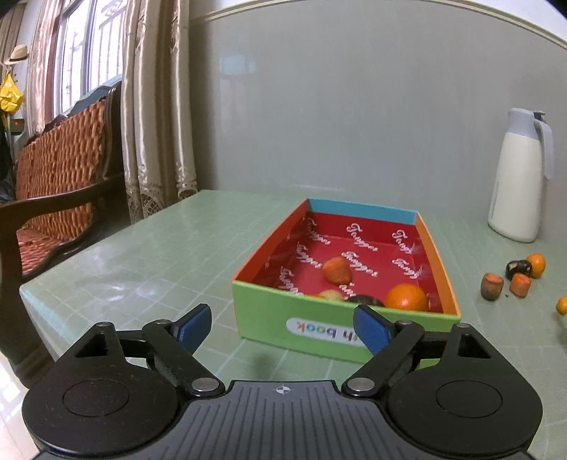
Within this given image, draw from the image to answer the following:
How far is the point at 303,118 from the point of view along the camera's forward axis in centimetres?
57.0

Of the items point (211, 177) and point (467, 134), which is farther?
point (211, 177)

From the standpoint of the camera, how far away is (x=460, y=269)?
300 millimetres

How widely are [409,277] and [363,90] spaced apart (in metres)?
0.434

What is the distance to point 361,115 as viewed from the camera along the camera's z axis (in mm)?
519

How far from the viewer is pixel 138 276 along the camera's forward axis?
11.34 inches

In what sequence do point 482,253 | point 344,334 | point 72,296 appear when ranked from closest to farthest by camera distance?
1. point 344,334
2. point 72,296
3. point 482,253

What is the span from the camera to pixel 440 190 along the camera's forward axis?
20.09 inches

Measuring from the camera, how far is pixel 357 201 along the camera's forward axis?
1.964 feet

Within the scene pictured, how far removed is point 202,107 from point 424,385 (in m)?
0.777

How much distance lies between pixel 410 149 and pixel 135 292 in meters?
0.571

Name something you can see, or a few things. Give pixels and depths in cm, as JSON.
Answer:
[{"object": "big orange", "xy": [406, 297], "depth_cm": 19.4}, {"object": "box", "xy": [340, 327], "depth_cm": 16.9}]

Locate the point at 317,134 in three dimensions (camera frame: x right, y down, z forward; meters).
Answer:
(0.081, -0.257, 0.573)

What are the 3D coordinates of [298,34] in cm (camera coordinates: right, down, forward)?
(3.9, -50.4, 48.5)

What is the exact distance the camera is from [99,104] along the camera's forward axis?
2.060ft

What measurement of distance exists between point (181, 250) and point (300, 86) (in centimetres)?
46.0

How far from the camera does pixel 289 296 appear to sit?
0.170 meters

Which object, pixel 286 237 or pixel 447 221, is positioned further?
pixel 447 221
